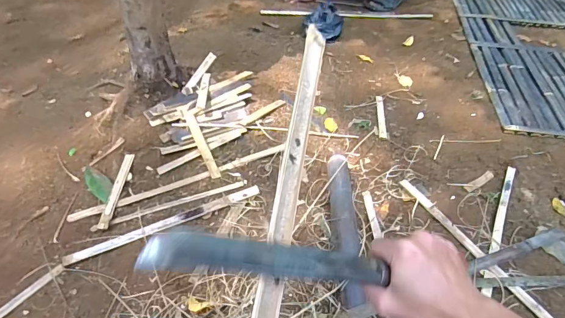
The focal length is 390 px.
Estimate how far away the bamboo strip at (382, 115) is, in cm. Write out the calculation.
Edge pixels: (380, 95), (383, 139)
Real size ≈ 15.7 cm
Apparent size = √((383 - 380)² + (139 - 95)²) = 44 px
Depth = focal length · real size / apparent size = 390 · 15.7 / 44 = 139.2 cm
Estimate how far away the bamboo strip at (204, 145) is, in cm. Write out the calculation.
Edge pixels: (186, 111), (217, 178)
Real size ≈ 20.8 cm
Apparent size = √((217 - 186)² + (178 - 111)²) = 74 px
Depth = focal length · real size / apparent size = 390 · 20.8 / 74 = 109.6 cm
